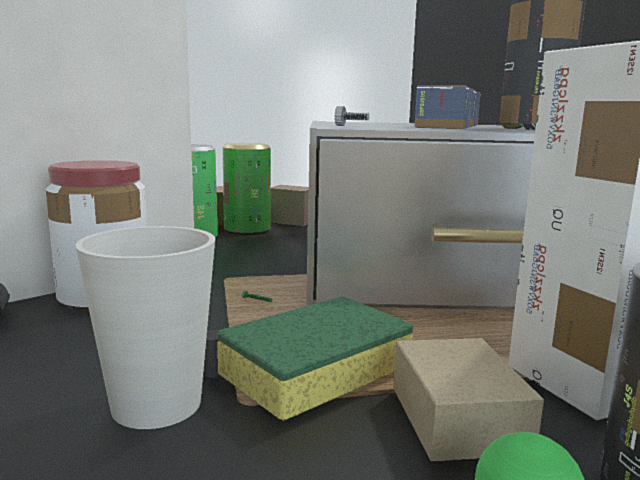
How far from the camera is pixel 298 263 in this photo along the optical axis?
1.994 feet

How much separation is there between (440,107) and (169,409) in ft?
1.214

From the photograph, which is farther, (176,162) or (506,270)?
(176,162)

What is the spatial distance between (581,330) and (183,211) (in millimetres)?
409

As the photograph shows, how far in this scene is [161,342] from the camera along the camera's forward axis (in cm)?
27.5

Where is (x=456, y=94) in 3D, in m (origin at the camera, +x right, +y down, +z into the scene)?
(0.129, -0.138, 0.506)

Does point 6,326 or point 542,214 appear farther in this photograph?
point 6,326

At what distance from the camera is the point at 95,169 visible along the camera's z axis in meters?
0.426

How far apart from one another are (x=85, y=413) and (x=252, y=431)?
0.320 ft

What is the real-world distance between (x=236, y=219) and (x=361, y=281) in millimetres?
320

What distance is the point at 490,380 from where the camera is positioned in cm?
27.9

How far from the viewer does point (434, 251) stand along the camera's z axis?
1.462 feet

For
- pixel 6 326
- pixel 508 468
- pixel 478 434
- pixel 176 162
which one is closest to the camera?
pixel 508 468

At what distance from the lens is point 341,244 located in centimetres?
44.4

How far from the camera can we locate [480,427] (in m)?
0.262

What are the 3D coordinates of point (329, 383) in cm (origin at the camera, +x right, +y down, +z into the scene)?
(0.6, 8.4, 31.1)

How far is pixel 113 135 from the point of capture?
1.664ft

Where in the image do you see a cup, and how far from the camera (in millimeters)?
(149, 318), 268 millimeters
